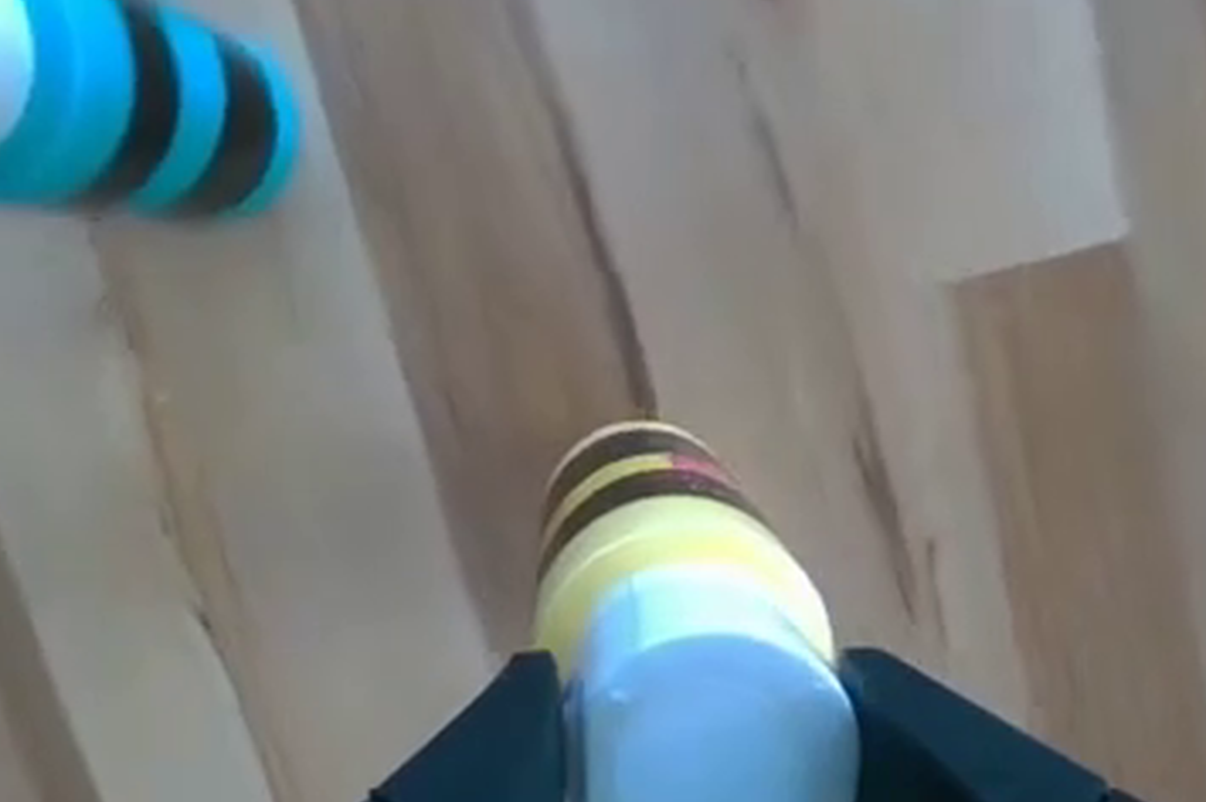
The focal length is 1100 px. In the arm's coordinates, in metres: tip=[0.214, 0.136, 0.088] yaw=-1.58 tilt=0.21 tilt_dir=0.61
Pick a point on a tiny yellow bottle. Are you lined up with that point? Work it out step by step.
Tiny yellow bottle: pixel (674, 657)
Going straight down, the gripper lands at: (719, 688)
Error right in the picture ≈ -0.003 m
Error up in the picture ≈ 0.008 m
Picture right, in the arm's axes = (cos(yaw), sin(yaw)) = (cos(-1.58), sin(-1.58)) = (-0.009, -1.000)
Picture up, in the arm's axes = (-sin(yaw), cos(yaw)) = (1.000, -0.009)
Move = error right × picture right + error up × picture up = -0.003 × (-0.009, -1.000) + 0.008 × (1.000, -0.009) = (0.008, 0.003) m
Target = tip + move = (0.214, 0.136) + (0.008, 0.003) = (0.222, 0.139) m
Distance to move = √(0.008² + 0.003²) = 0.009 m
Lined up (within 0.02 m)? 0.009 < 0.02, so yes
